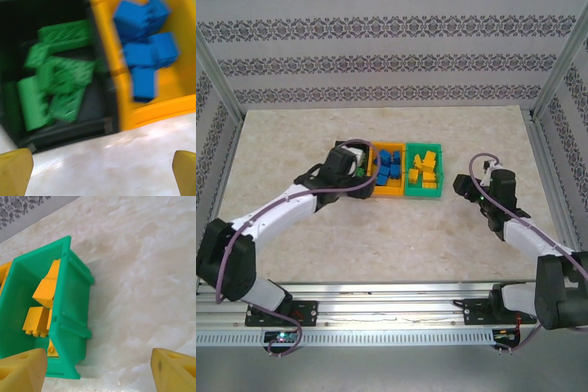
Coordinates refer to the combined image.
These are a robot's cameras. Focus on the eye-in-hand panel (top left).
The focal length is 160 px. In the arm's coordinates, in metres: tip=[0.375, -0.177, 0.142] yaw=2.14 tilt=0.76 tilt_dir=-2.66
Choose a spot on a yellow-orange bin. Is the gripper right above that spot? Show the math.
Yellow-orange bin: at (169, 108)
Going straight down, the gripper lands at: (94, 153)
Offset right in the picture ≈ 0.087 m
Offset up in the picture ≈ 0.053 m
Picture right, in the arm's axes = (cos(yaw), sin(yaw)) = (cos(2.14), sin(2.14)) = (-0.539, 0.842)
Picture up, in the arm's axes = (-sin(yaw), cos(yaw)) = (-0.842, -0.539)
Move = offset right × picture right + offset up × picture up = 0.087 × (-0.539, 0.842) + 0.053 × (-0.842, -0.539) = (-0.092, 0.045) m
Target = tip + move = (0.375, -0.177) + (-0.092, 0.045) = (0.283, -0.132) m
Distance to move = √((-0.092)² + 0.045²) = 0.102 m
Lined up (within 0.02 m)? 0.102 ≥ 0.02, so no
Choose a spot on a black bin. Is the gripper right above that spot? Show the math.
Black bin: at (6, 130)
Going straight down, the gripper lands at: (94, 153)
Offset right in the picture ≈ -0.088 m
Offset up in the picture ≈ 0.021 m
Picture right, in the arm's axes = (cos(yaw), sin(yaw)) = (cos(2.14), sin(2.14)) = (-0.539, 0.842)
Picture up, in the arm's axes = (-sin(yaw), cos(yaw)) = (-0.842, -0.539)
Move = offset right × picture right + offset up × picture up = -0.088 × (-0.539, 0.842) + 0.021 × (-0.842, -0.539) = (0.030, -0.085) m
Target = tip + move = (0.375, -0.177) + (0.030, -0.085) = (0.405, -0.262) m
Distance to move = √(0.030² + (-0.085)²) = 0.090 m
Lined up (within 0.02 m)? 0.090 ≥ 0.02, so no
